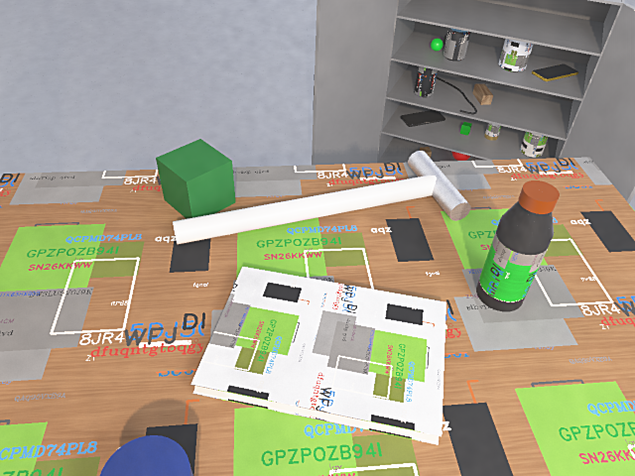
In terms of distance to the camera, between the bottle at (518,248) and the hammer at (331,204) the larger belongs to the hammer.
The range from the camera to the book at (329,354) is 18.1 in.
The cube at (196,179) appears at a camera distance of 22.3 in.
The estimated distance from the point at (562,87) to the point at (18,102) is 82.8 in.
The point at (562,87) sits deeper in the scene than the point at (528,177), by 36.0 in.
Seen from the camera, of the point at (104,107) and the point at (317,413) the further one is the point at (104,107).
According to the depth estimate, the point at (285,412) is 17.0 in from the camera.
